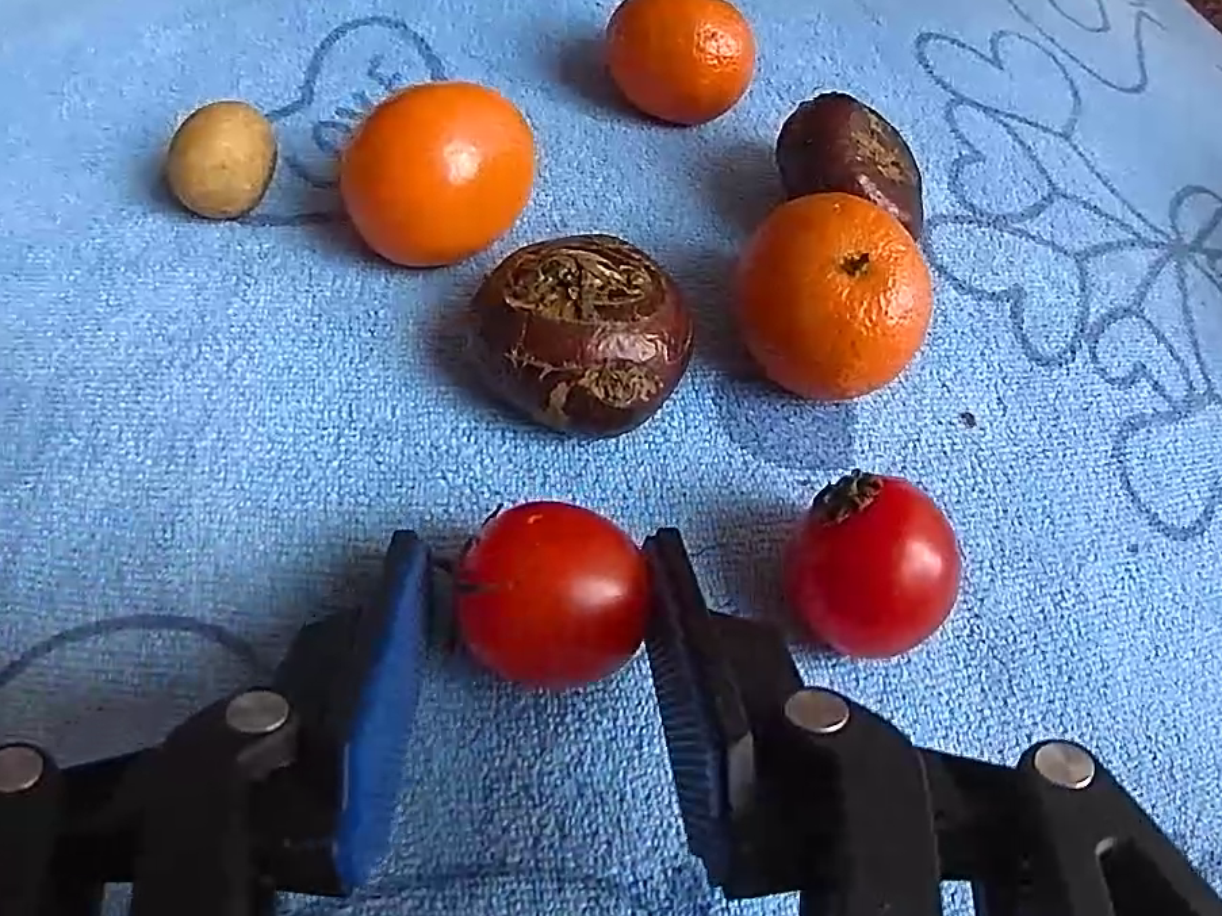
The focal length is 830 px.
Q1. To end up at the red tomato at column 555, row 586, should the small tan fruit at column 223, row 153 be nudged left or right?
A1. Right.

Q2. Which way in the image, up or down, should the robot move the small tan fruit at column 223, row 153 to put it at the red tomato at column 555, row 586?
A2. Down.

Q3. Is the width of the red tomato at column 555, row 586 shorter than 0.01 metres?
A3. No.

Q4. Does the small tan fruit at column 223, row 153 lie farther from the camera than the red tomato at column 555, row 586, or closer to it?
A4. Farther.

